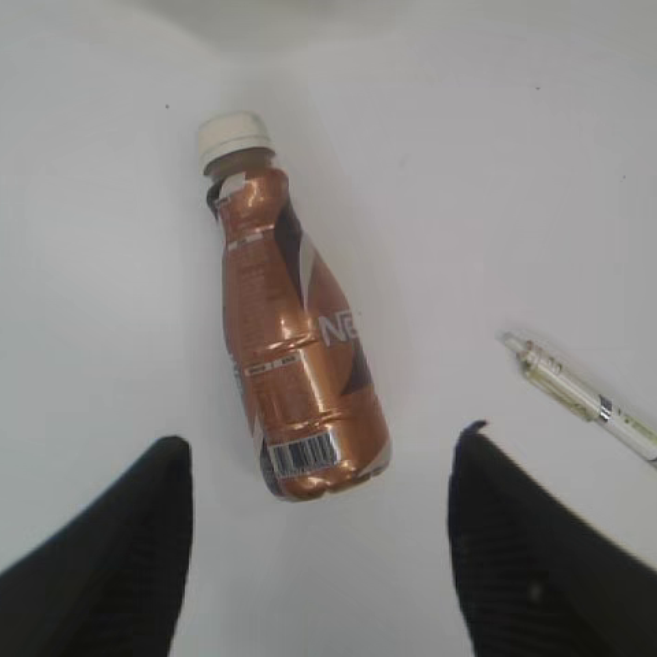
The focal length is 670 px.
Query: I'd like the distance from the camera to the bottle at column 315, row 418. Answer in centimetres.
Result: 26.7cm
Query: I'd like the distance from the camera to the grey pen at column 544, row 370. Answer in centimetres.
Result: 32.8cm
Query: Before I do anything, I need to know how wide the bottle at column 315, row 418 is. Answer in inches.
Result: 2.0in
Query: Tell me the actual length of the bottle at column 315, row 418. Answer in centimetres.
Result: 16.2cm
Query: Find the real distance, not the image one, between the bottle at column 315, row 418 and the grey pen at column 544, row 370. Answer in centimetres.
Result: 12.8cm
